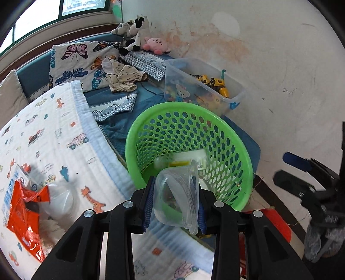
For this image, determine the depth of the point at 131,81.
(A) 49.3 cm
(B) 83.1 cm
B
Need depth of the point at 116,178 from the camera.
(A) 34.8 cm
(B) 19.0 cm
B
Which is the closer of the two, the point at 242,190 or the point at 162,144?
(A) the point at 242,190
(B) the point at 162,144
A
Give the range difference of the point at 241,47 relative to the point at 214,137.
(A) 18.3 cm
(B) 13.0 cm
A
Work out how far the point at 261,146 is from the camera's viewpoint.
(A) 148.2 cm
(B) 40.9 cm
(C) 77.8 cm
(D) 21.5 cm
C
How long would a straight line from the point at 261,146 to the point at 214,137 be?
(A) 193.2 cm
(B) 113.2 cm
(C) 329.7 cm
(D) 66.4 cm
D
